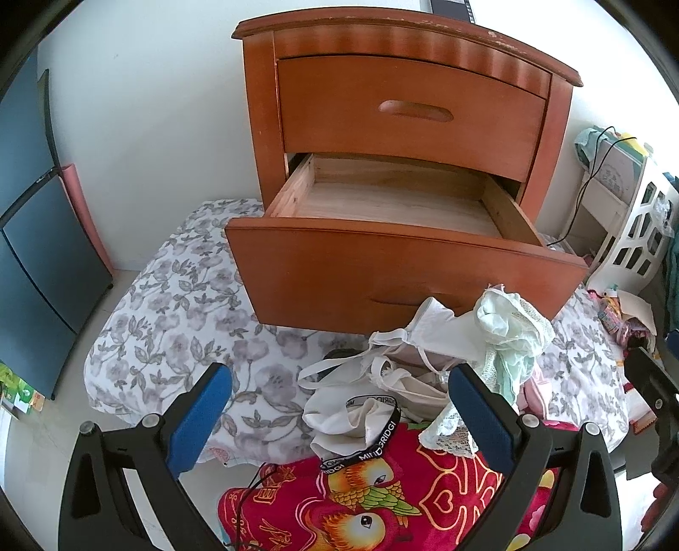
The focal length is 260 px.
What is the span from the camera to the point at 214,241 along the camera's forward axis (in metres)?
0.657

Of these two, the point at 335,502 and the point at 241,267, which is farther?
the point at 241,267

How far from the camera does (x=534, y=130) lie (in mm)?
243

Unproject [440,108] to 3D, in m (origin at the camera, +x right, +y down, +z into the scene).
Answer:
(0.137, -0.246, 0.266)

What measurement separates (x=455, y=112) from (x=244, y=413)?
539 mm

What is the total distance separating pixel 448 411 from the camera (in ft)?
0.576

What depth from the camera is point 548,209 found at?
64.8 centimetres

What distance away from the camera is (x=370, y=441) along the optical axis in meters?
0.206

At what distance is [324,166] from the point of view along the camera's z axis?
0.466m

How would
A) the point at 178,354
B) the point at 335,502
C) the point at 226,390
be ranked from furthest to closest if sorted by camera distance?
the point at 178,354 > the point at 335,502 > the point at 226,390

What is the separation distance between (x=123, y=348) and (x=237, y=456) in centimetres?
36.1

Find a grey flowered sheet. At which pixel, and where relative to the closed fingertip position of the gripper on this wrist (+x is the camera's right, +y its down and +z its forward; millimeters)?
[169, 321], offset (-365, 31, 343)

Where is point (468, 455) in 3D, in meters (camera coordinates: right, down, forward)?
(0.109, 0.139, 0.166)

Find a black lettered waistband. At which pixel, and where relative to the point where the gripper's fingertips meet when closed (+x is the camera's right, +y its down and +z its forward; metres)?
[374,440], offset (0.033, 0.102, 0.078)

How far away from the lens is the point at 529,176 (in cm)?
29.8

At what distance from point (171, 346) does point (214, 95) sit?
0.726 meters

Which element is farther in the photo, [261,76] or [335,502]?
[261,76]

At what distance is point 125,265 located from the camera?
1.223m

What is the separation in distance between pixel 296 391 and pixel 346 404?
0.151 metres
